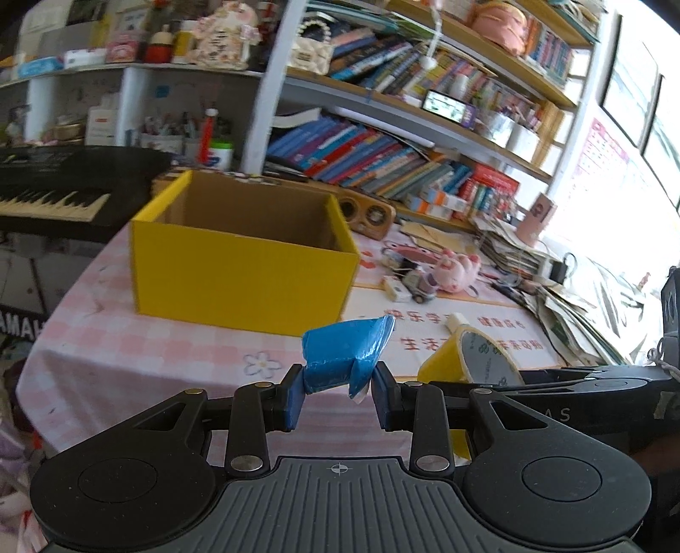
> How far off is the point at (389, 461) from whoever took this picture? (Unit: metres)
Approximately 0.061 m.
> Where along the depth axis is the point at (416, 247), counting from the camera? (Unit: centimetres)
Approximately 76.5 cm.
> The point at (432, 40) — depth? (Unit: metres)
Approximately 0.587 m.
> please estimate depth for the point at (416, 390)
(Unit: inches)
Approximately 3.9 in.
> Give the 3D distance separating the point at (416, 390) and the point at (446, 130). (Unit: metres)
Approximately 0.951 m.
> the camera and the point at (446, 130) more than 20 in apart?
Yes.
